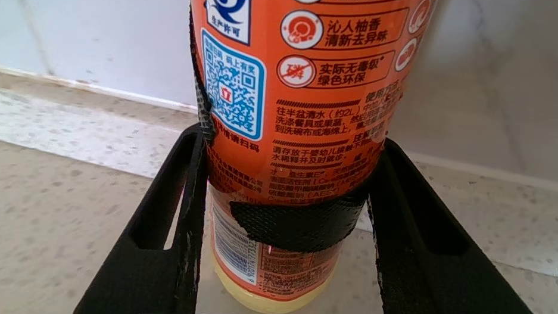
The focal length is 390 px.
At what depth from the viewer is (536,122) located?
0.155 metres

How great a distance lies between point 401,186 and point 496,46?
6.4 centimetres

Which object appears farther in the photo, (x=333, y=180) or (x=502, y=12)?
(x=502, y=12)

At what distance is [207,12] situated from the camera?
8.0cm

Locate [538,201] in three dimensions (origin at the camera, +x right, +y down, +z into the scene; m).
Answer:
(0.113, 0.020, 0.177)

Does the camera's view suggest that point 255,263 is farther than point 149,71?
No

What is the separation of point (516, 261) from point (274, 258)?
13.1cm

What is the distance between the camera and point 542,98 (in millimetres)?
147

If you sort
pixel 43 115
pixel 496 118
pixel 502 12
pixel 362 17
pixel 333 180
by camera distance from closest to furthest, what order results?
pixel 362 17 → pixel 333 180 → pixel 502 12 → pixel 496 118 → pixel 43 115

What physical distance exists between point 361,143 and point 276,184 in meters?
0.024

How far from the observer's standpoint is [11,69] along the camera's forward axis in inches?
7.30

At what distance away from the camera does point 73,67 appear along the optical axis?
17.8 centimetres

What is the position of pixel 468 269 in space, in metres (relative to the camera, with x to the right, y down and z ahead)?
(0.039, 0.023, 0.083)

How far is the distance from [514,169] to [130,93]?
0.177 metres

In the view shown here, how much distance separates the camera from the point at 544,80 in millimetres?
142

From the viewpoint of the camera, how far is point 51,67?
0.181 metres

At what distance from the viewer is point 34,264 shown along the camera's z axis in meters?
0.161
